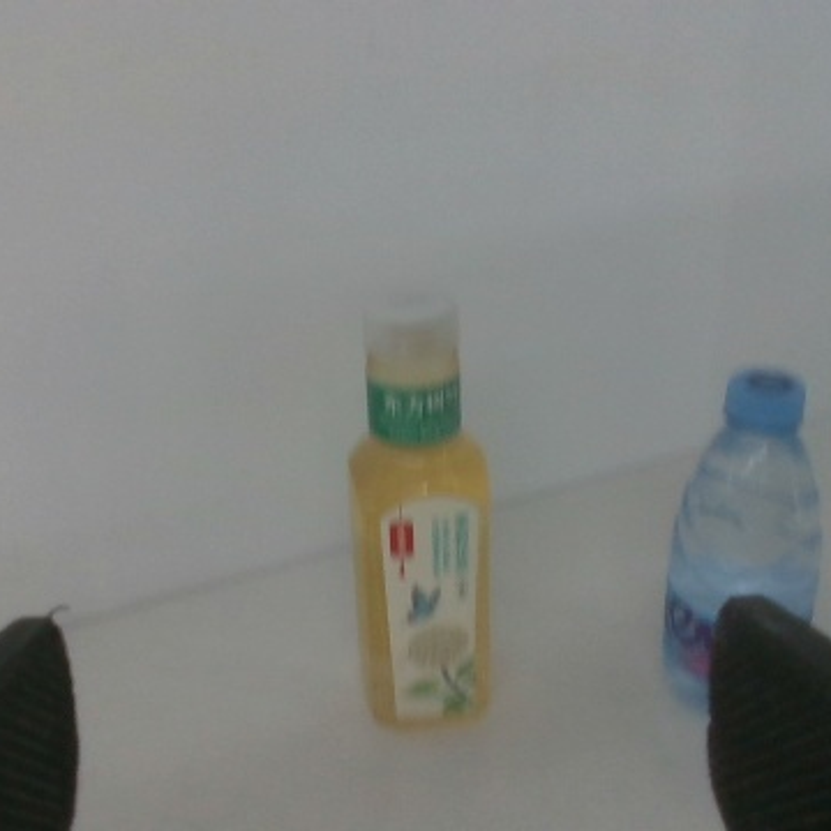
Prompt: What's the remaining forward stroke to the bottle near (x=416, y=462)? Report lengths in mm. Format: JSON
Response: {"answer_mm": 300}

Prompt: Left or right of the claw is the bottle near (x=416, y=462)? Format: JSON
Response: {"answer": "right"}

